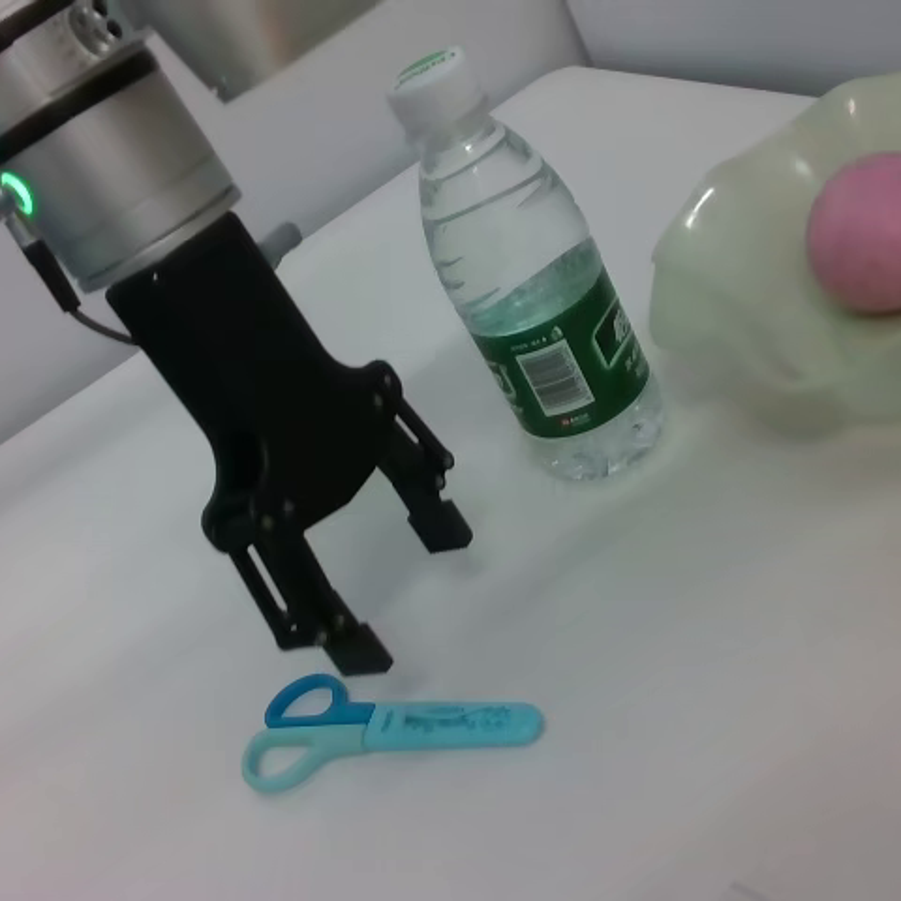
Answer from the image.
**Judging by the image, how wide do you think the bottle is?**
~0.058 meters.

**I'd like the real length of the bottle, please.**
~0.179 meters.

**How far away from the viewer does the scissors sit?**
~0.416 meters.

